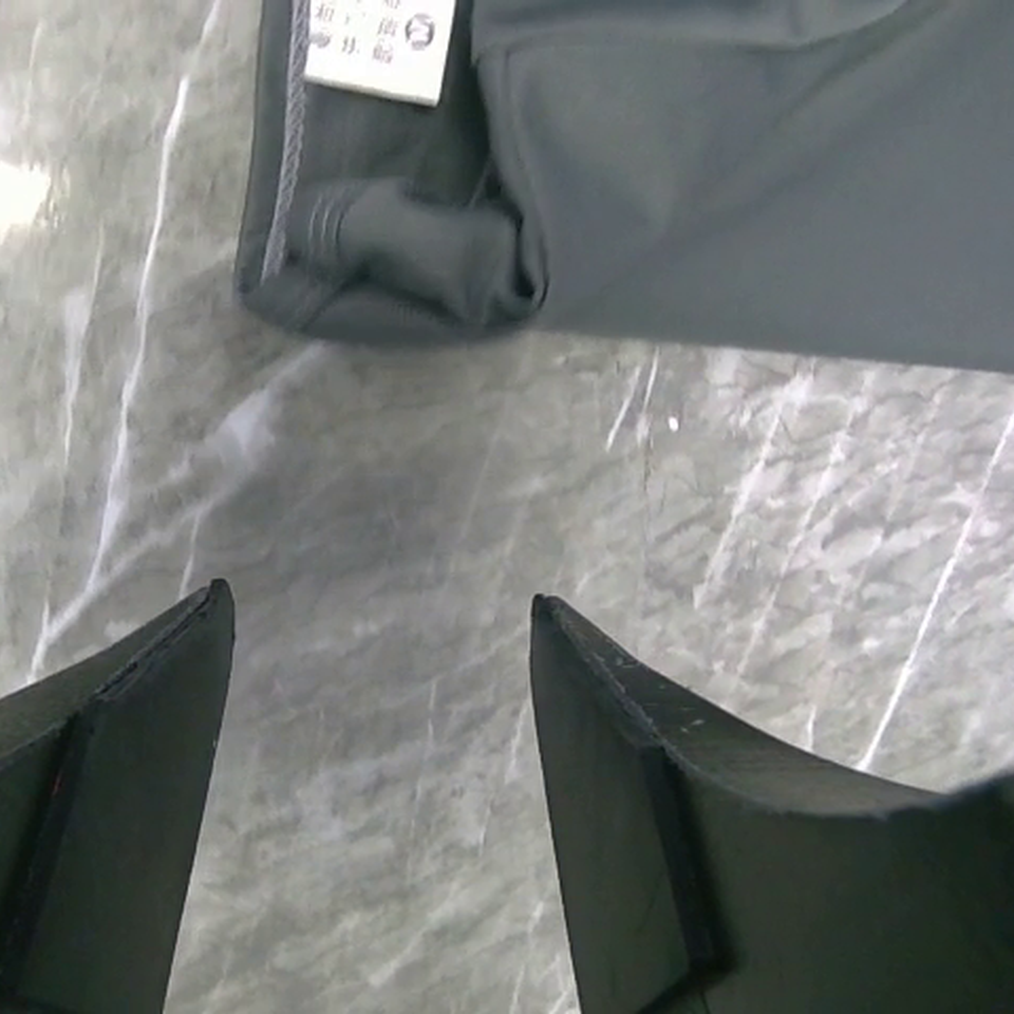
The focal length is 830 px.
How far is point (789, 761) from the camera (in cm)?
7.8
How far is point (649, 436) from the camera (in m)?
0.23
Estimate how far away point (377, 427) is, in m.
0.20
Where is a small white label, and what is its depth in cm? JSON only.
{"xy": [381, 47], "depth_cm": 17.8}
